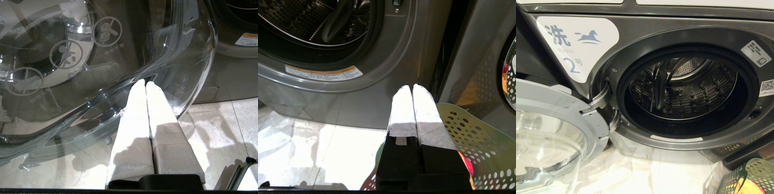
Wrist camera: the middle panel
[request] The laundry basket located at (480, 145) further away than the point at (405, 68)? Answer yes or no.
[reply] Yes
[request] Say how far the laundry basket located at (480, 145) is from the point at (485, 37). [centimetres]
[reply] They're about 36.4 cm apart.
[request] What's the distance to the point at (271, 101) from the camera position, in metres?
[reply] Approximately 0.719 m.
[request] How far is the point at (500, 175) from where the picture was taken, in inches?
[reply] About 18.8 in from the camera.
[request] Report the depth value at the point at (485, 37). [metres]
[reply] Maybe 0.305 m.
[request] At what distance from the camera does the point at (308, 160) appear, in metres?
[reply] About 0.743 m.
